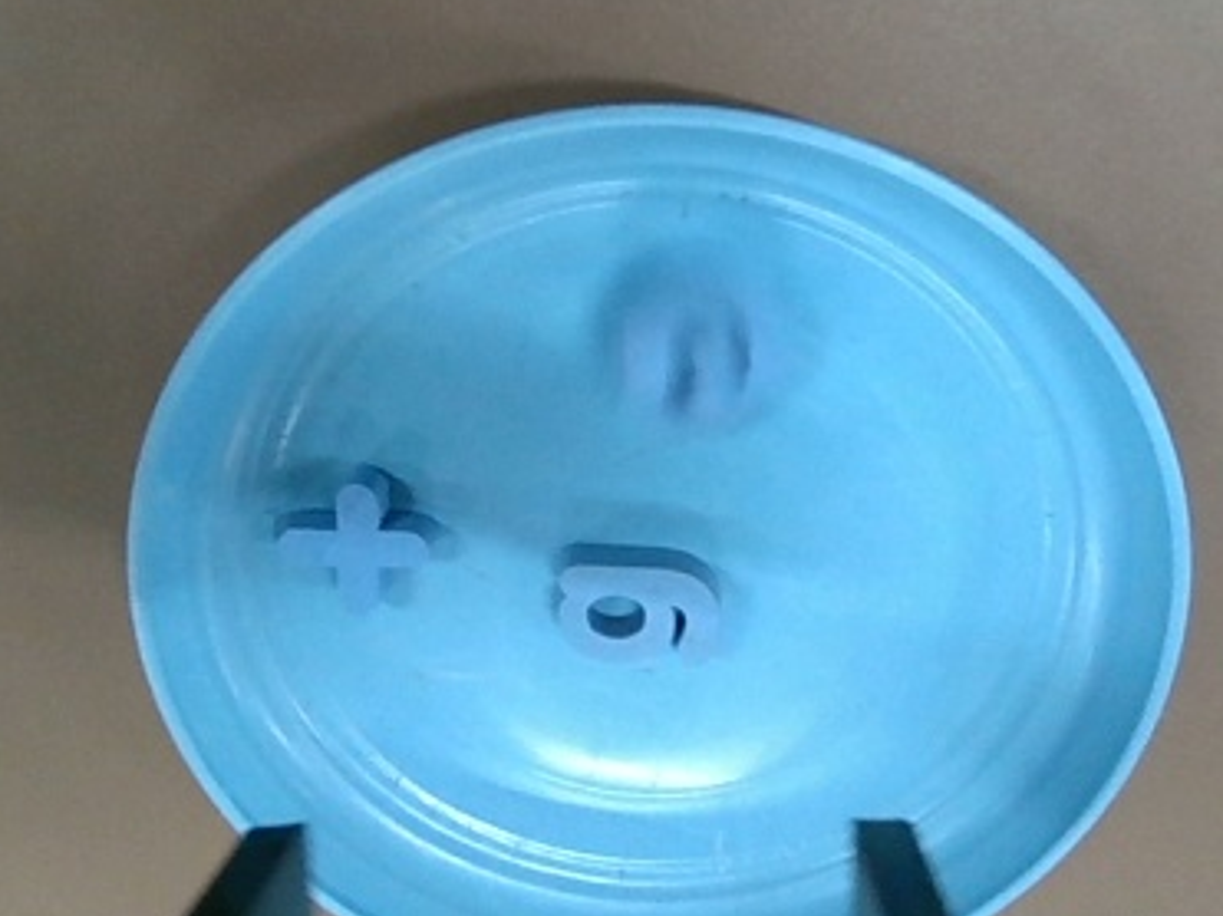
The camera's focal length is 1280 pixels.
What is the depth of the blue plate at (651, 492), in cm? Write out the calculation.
Actual size ≈ 19.5 cm
Edges: (130, 556), (1188, 556)
Size in pixels = 1188 − 130 = 1058 px
Depth = focal length × actual size ÷ size in pixels = 1280 × 19.5 ÷ 1058 = 23.6 cm
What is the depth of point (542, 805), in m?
0.281
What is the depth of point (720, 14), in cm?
21.9
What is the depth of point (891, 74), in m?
0.223
